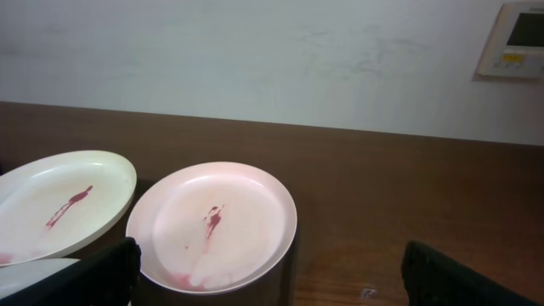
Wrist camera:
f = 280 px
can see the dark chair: NO
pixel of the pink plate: (212, 225)
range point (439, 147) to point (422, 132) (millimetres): 59
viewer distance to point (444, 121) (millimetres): 595
